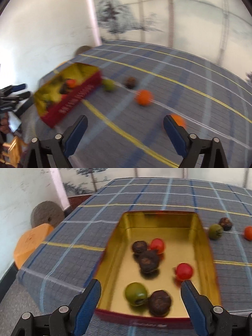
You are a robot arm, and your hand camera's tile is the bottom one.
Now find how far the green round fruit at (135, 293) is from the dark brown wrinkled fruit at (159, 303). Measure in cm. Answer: about 3.6 centimeters
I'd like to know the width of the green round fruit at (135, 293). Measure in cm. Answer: about 3.3 centimeters
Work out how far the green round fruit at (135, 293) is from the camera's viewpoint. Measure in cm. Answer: about 18.3 centimeters
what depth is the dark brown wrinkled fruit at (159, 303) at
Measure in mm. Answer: about 177 millimeters
